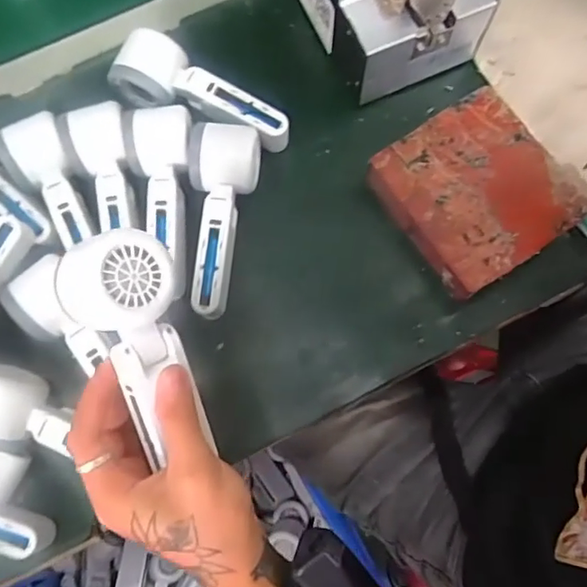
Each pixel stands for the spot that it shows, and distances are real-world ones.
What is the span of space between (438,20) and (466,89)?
9.1cm

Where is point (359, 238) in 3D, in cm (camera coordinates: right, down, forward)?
(6.1, -5.0, 49.6)

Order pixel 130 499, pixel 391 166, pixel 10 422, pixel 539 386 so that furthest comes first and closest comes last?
pixel 539 386 > pixel 391 166 > pixel 10 422 > pixel 130 499

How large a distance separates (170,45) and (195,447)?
13.78 inches

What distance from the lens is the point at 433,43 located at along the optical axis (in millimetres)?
453

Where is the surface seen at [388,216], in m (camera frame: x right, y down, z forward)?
(0.087, -0.071, 0.499)

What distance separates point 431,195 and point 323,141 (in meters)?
0.121

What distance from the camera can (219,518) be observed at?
31.0cm

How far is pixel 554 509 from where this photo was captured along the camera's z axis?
44.5 centimetres

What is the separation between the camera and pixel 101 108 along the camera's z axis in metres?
0.468

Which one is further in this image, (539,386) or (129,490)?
(539,386)

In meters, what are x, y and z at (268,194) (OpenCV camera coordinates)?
(-0.023, -0.092, 0.500)

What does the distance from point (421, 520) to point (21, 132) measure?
0.524 metres

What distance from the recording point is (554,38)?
51.6 centimetres

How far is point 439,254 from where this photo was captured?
0.441 m

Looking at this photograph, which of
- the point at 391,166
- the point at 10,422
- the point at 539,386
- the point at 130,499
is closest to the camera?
the point at 130,499

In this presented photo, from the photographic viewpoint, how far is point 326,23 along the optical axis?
0.487m

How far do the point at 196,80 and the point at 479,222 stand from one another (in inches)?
10.60

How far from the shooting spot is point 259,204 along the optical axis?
49.9cm

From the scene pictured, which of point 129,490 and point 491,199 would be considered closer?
point 129,490

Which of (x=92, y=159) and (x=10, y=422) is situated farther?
(x=92, y=159)

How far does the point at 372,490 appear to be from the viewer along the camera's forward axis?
1.850 ft

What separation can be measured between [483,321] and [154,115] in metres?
0.333
